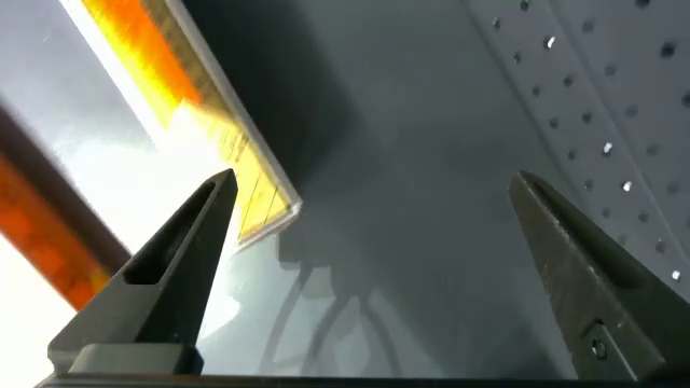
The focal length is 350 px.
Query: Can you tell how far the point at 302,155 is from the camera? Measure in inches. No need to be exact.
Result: ~8 in
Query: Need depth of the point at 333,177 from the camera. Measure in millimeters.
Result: ~209 mm
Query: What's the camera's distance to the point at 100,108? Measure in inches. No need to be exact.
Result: ~7 in
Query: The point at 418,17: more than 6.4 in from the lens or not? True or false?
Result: true
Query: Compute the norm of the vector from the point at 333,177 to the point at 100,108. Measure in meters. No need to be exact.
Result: ~0.13 m
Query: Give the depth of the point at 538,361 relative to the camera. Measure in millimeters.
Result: ~251 mm
